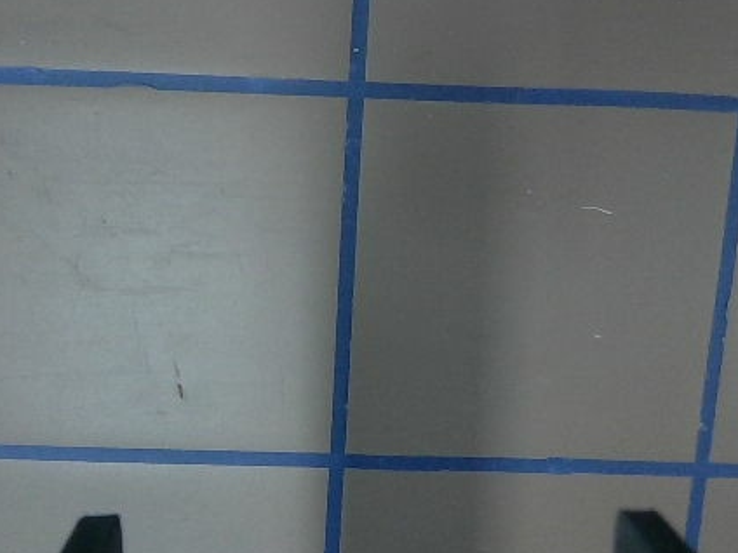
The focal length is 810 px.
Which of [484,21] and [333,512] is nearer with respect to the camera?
[484,21]

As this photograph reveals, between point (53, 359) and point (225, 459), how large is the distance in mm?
128

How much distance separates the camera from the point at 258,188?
1.609 feet

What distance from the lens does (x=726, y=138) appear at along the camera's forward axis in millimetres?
513

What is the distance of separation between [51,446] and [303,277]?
0.646ft

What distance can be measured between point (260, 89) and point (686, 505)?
0.392 m

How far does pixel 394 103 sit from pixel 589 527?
310mm

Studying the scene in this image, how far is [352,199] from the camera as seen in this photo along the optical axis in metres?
0.498

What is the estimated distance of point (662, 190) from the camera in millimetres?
516

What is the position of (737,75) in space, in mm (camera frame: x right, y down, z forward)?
(224, -123, 506)

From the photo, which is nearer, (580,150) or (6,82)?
(6,82)

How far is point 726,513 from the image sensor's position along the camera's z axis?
566mm

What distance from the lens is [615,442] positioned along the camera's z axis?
1.797 ft

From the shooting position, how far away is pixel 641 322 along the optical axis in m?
0.532

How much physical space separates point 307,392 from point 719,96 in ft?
1.033

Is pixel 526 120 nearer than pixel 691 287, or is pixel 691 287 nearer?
pixel 526 120

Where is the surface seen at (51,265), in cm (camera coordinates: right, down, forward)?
(-19.7, -0.7, 48.7)

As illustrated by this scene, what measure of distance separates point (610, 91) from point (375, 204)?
6.24 inches

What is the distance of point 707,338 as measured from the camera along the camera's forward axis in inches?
21.22

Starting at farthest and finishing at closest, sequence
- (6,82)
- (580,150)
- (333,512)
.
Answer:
(333,512)
(580,150)
(6,82)

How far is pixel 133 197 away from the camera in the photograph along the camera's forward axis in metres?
0.483

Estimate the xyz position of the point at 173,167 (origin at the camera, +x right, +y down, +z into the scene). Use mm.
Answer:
(-120, -66, 482)

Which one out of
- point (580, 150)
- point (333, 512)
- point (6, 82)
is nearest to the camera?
point (6, 82)
